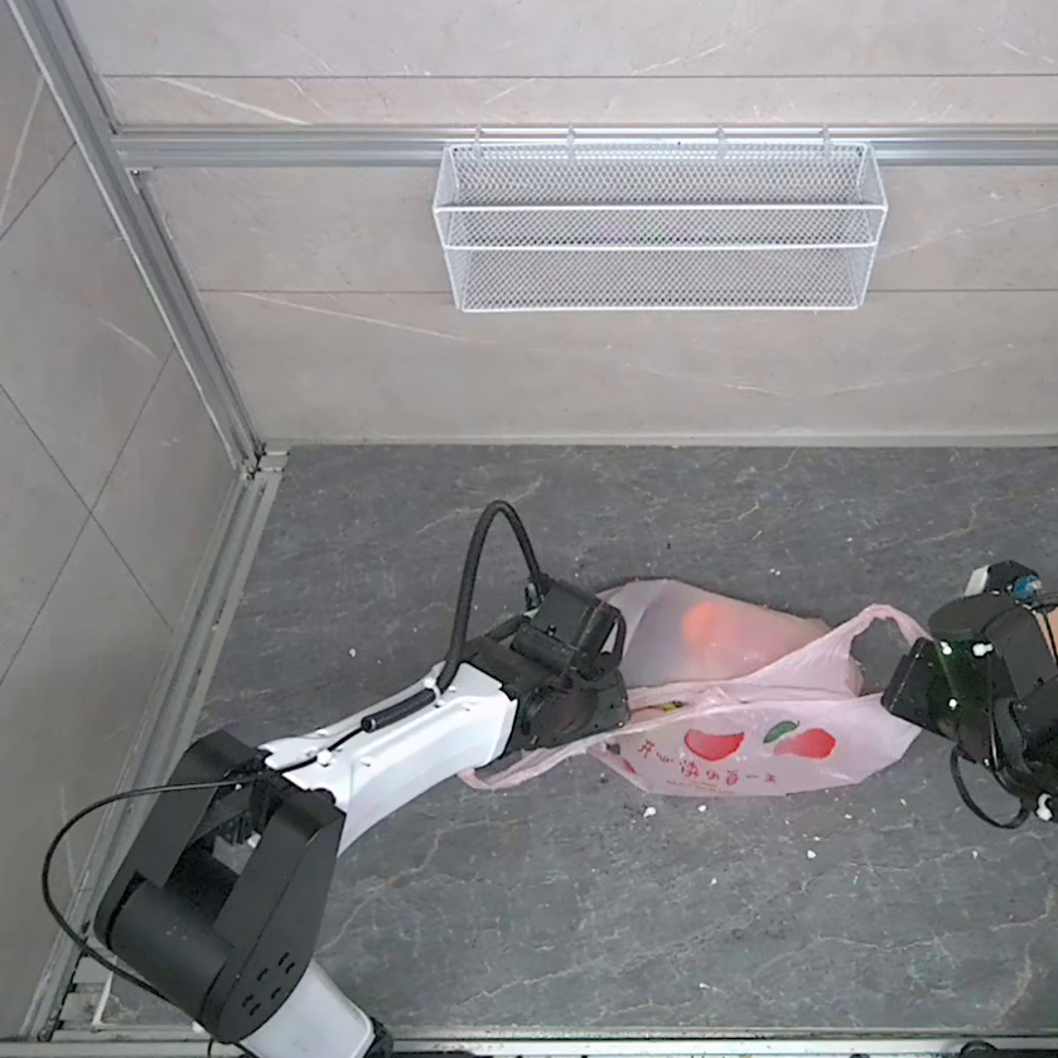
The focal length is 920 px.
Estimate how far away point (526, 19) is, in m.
0.851
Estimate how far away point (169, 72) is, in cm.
89.4
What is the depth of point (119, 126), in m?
0.930
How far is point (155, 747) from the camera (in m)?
0.999
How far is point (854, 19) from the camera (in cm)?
85.6
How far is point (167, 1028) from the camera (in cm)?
79.5
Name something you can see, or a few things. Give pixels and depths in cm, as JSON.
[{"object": "white wire mesh basket", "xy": [523, 241], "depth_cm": 95.5}]
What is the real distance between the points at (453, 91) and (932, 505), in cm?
73.8
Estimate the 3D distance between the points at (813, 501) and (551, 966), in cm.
62.6
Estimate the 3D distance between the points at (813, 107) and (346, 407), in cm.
69.3
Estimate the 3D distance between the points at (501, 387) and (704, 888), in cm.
66.6
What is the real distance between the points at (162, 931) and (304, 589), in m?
0.666
